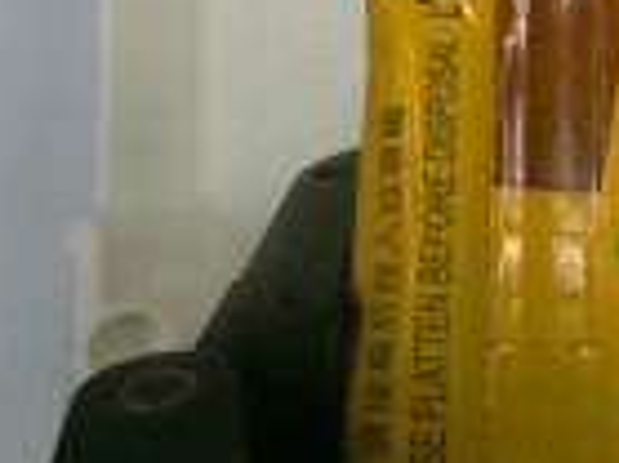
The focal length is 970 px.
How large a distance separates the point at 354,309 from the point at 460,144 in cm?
1.6

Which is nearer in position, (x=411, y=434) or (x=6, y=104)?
(x=411, y=434)

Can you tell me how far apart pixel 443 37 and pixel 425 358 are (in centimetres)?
2.6

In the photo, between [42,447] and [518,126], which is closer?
[518,126]

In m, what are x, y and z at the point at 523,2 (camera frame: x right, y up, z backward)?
(0.017, 0.019, -0.077)

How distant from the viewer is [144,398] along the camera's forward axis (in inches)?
2.88

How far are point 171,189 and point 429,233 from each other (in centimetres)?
19.9

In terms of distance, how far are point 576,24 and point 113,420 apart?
0.046m

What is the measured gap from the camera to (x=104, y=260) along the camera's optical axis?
20.0 centimetres

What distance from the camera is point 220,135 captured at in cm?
27.5

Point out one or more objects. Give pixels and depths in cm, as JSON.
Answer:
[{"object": "carton", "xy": [603, 304], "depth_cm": 7.4}]

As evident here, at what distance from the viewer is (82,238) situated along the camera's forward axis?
200 mm

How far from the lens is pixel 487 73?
3.07 inches

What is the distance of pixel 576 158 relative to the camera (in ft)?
0.246

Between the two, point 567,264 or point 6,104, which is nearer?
point 567,264

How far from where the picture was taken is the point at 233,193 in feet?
0.899

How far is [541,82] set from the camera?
7.6 centimetres

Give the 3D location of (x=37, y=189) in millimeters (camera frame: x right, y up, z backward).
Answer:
(-72, 12, -288)
